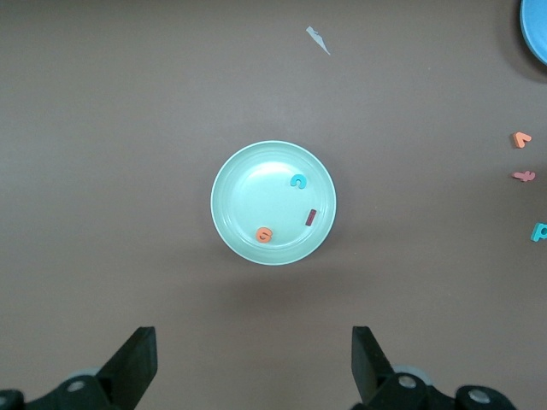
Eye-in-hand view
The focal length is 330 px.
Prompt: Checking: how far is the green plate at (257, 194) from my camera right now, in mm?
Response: 541 mm

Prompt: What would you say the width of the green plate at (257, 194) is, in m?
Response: 0.196 m

